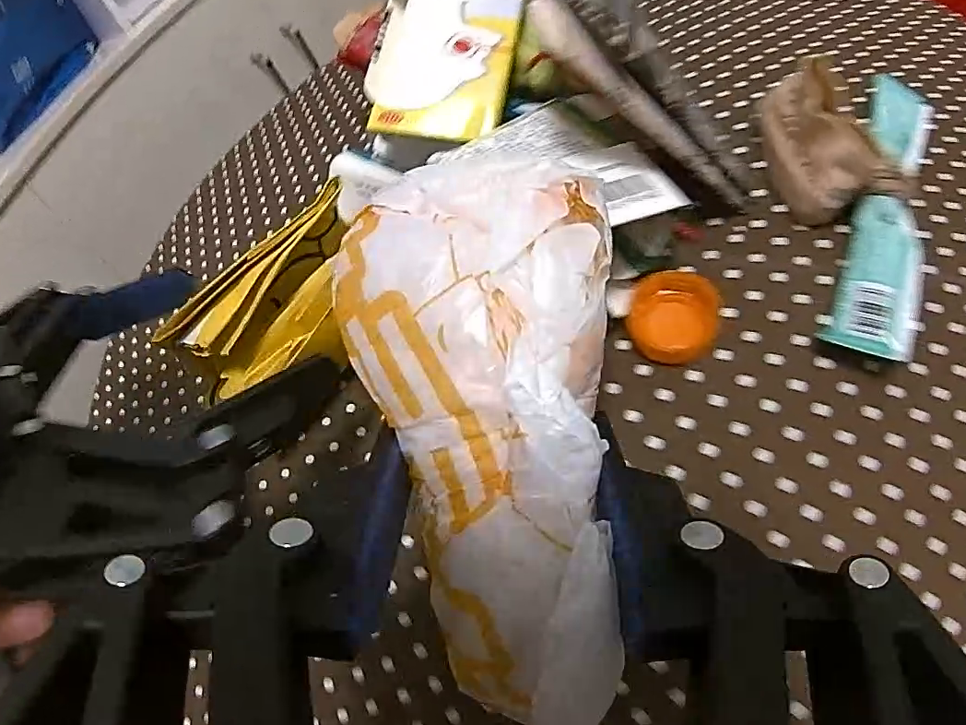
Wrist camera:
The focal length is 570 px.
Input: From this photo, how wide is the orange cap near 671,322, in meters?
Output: 0.031 m
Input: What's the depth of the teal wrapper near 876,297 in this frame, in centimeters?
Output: 16.0 cm
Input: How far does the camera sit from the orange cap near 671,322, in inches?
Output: 7.3 in
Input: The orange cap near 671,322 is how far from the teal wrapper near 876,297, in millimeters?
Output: 73 mm
